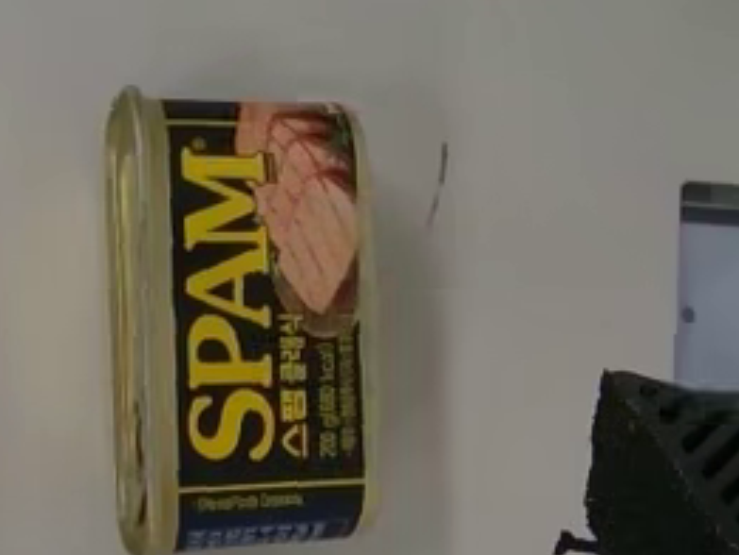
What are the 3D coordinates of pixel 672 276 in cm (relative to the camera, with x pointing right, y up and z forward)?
(8.3, 0.0, 31.4)

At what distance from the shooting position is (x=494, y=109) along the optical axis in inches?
12.01

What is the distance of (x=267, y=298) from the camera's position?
23.0 centimetres

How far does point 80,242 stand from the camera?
10.74 inches

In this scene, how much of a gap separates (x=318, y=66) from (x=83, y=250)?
0.076 m

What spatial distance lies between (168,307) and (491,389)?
106 mm

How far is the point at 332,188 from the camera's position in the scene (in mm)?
239

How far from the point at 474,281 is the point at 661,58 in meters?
0.083

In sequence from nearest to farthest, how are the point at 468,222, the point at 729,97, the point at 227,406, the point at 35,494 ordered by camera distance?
the point at 227,406
the point at 35,494
the point at 468,222
the point at 729,97

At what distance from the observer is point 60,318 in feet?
0.884

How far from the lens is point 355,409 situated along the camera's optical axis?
0.234m

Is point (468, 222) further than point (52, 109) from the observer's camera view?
Yes

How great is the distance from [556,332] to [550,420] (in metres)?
0.024

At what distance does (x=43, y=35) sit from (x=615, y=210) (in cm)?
15.6

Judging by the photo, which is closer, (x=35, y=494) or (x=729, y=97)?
(x=35, y=494)

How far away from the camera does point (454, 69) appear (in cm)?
30.3

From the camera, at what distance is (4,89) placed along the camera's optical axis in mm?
271

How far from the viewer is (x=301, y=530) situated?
0.233 metres

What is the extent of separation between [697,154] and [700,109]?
1.3cm

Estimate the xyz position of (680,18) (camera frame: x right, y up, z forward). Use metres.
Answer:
(0.085, 0.070, 0.322)

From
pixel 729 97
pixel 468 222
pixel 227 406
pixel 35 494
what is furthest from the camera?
pixel 729 97

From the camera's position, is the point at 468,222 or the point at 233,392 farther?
the point at 468,222

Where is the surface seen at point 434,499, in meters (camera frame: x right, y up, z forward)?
(0.017, -0.059, 0.290)
